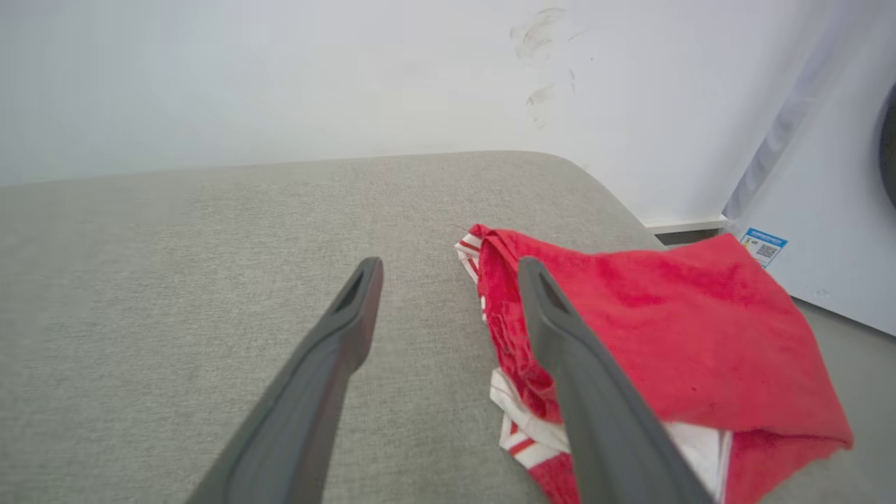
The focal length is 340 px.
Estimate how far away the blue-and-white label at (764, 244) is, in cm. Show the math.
Real size ≈ 7.9 cm
Opposite edges: (748, 229), (776, 255)
Apparent size = √((776 - 748)² + (255 - 229)²) = 38 px
Distance from the camera = focal length × real size / apparent size = 340 × 7.9 / 38 = 70.7 cm
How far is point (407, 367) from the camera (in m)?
0.19
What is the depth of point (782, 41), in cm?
56.3
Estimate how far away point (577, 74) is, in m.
0.55
